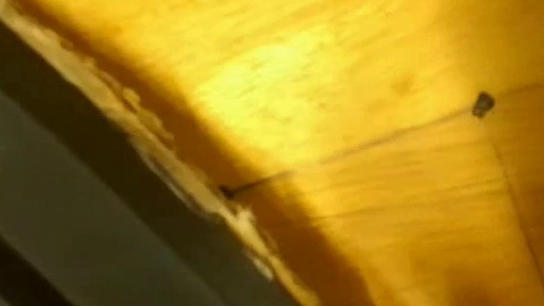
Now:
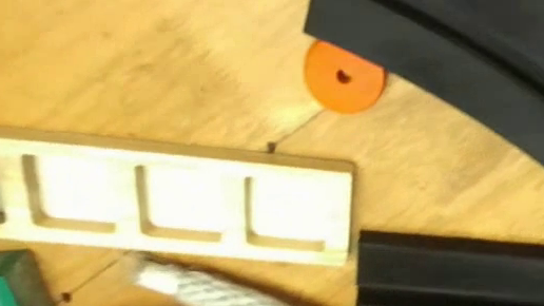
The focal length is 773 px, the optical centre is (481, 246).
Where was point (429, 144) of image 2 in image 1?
out of view
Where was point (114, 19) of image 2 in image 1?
out of view
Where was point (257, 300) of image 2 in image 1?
out of view
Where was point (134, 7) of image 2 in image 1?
out of view
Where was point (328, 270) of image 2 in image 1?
out of view
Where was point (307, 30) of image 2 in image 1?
out of view
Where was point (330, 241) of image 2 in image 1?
out of view
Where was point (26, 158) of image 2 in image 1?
out of view
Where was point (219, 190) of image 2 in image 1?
out of view
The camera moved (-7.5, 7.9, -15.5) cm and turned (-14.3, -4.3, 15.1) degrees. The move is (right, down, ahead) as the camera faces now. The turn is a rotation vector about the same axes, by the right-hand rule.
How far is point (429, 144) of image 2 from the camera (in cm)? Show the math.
Same point in image 1: out of view, so can't triangulate
Estimated depth ≈ 38.4 cm
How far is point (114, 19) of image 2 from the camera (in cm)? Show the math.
Same point in image 1: out of view, so can't triangulate
Estimated depth ≈ 34.5 cm
